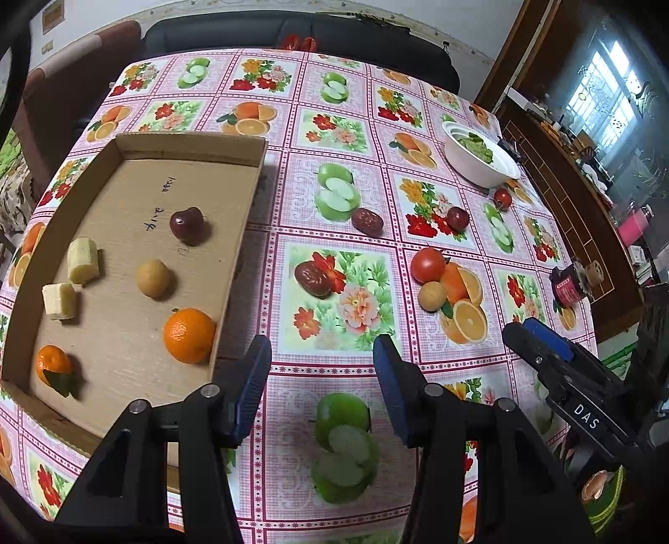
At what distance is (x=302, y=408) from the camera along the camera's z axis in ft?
0.534

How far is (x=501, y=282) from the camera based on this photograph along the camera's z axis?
10.13 inches

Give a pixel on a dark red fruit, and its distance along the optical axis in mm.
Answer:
[186,223], 184 mm

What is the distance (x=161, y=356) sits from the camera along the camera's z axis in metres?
0.152

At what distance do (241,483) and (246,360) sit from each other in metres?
0.116

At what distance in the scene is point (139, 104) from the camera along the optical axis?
0.270 meters

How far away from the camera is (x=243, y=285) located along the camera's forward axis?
19.8cm

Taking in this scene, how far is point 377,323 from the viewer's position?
0.205m

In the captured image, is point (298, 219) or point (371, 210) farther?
point (371, 210)

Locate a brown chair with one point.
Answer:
[62, 72]

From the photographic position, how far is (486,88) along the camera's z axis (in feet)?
3.344

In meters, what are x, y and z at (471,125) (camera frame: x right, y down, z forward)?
(0.332, -0.328, 0.429)

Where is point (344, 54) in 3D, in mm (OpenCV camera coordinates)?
(119, -1128, 963)

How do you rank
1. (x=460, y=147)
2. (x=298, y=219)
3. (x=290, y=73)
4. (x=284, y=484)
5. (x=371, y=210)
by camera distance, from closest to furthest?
(x=284, y=484) < (x=298, y=219) < (x=371, y=210) < (x=460, y=147) < (x=290, y=73)

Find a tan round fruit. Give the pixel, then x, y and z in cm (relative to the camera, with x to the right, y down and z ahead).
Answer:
[153,278], at (-12.1, 0.3, 15.7)

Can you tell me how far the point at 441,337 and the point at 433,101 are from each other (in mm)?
478

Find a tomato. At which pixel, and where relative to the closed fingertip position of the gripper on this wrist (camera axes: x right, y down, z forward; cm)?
[427,264], offset (9.4, -4.3, 8.4)

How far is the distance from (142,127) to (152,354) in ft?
1.051

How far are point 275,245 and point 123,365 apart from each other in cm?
16.2

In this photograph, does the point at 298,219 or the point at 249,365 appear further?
the point at 298,219

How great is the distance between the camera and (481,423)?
0.062 m

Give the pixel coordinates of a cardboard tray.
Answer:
[245, 197]
